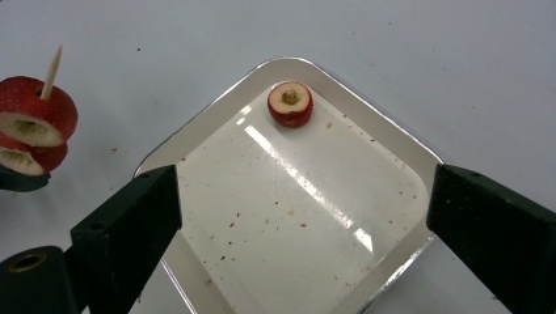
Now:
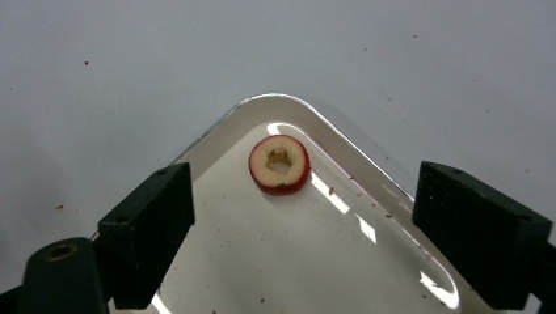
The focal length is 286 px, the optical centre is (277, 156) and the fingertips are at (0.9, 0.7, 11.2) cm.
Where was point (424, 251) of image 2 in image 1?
[400, 162]
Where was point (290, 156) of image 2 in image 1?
[298, 95]
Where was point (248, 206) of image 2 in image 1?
[266, 138]
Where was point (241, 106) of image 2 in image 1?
[259, 68]
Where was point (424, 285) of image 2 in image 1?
[401, 185]
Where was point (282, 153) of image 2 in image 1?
[292, 94]
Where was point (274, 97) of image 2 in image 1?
[286, 59]
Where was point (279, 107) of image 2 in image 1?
[290, 68]
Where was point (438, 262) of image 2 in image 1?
[411, 169]
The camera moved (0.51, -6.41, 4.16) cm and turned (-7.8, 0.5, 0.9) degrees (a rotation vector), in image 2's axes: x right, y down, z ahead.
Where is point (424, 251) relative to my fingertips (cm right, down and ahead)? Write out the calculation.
Same point in image 1: (400, 162)
Lens distortion: small
With the camera's turn undone = (400, 162) rotated by (7.8, -0.5, -0.9) degrees = (398, 121)
Shift in y = 121 - 251 = -130 px
Pixels from centre = 121 - 156 = -35 px
Depth = (focal length * move down - pixels from centre * move ahead) / shift = (286 * (-6.41) - (-35) * 4.16) / (-130) = (-1833.26 - (-145.6)) / (-130) = -1687.66 / (-130) = 13.0 cm
Right of the camera = (x - centre x) * depth / focal length = (424 - 277) * 13.0 / 286 = 6.7 cm
Down from the camera = (y - centre y) * depth / focal length = (251 - 156) * 13.0 / 286 = 4.3 cm
Offset = (right, down, depth) - fingertips = (6.7, 4.3, 13.0) - (0.9, 0.7, 11.2) = (5.8, 3.6, 1.8) cm
Would closing now pinch that exact spot? no
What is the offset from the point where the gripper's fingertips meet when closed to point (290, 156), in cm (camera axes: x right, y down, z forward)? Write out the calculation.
Same point in image 1: (298, 95)
Lens distortion: small
With the camera's turn undone = (298, 95) rotated by (7.8, -0.5, -0.9) degrees = (295, 53)
Shift in y = 53 - 156 = -103 px
Pixels from centre = 53 - 156 = -103 px
Depth = (focal length * move down - pixels from centre * move ahead) / shift = (286 * (-6.41) - (-103) * 4.16) / (-103) = (-1833.26 - (-428.48)) / (-103) = -1404.78 / (-103) = 13.6 cm
Right of the camera = (x - centre x) * depth / focal length = (290 - 277) * 13.6 / 286 = 0.6 cm
Down from the camera = (y - centre y) * depth / focal length = (156 - 156) * 13.6 / 286 = 0.0 cm
Offset = (right, down, depth) - fingertips = (0.6, 0.0, 13.6) - (0.9, 0.7, 11.2) = (-0.3, -0.7, 2.4) cm
Would closing now pinch that exact spot? no
